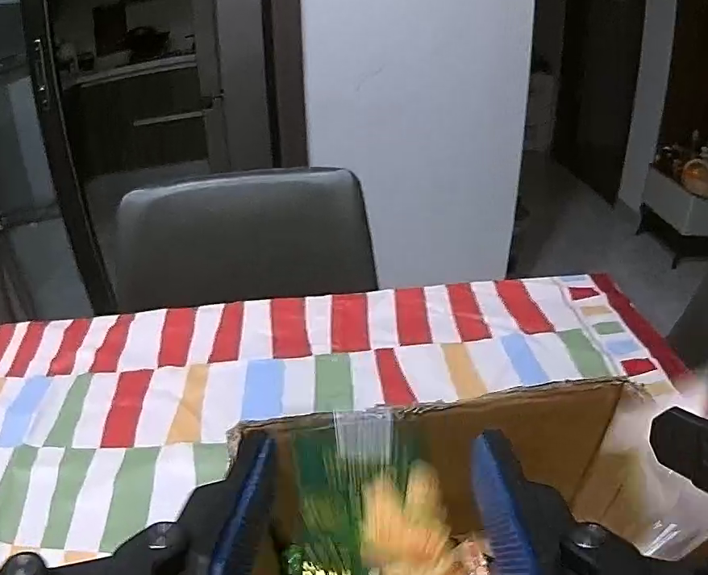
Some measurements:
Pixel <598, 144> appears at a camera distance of 8.8 ft.
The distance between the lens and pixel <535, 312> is 1.9 ft.
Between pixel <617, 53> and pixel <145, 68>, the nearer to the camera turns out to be pixel <617, 53>.
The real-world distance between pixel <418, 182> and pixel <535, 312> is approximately 2.8 ft.
